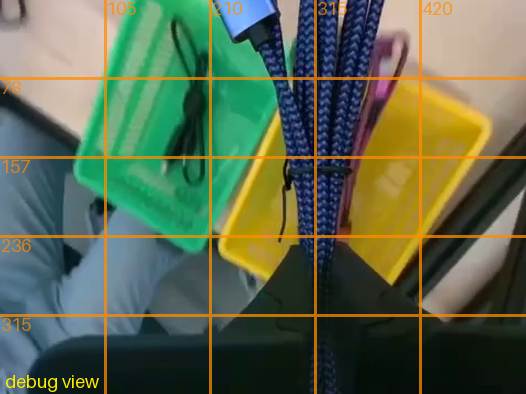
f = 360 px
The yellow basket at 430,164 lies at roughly 24.1 centimeters from the camera.
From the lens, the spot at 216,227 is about 30.7 centimeters away.
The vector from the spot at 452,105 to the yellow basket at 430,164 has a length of 6.2 centimeters.
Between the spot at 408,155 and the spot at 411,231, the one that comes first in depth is the spot at 411,231.
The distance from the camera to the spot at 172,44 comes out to 27.0 centimeters.
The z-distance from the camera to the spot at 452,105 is 18.6 centimeters.
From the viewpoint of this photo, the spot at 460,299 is 26.4 centimeters away.
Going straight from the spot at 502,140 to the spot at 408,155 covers 6.1 centimeters.
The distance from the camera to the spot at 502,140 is 23.2 centimeters.
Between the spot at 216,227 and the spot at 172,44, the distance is 14.9 centimeters.
